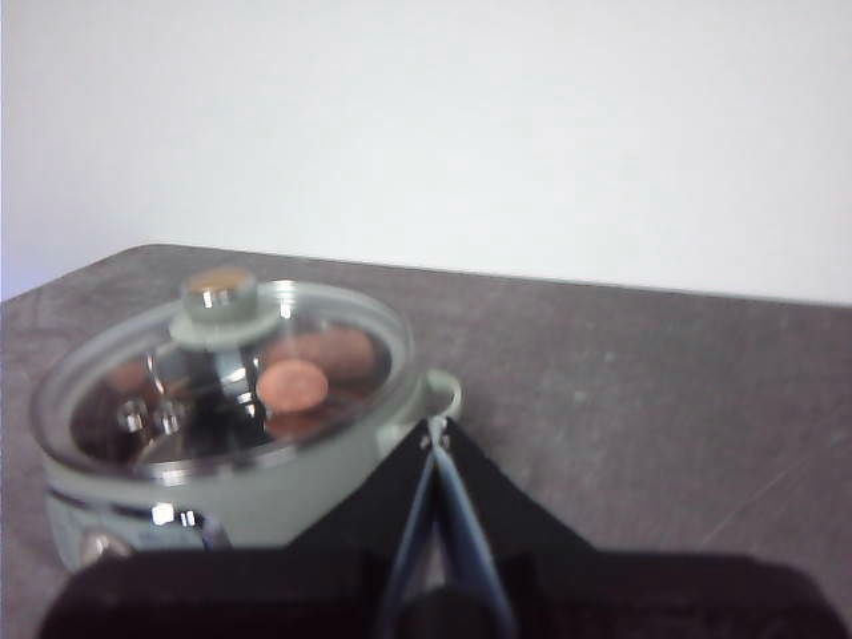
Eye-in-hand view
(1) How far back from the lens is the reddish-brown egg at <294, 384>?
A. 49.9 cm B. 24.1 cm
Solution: A
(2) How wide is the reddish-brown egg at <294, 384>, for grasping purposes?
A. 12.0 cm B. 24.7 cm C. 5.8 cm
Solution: C
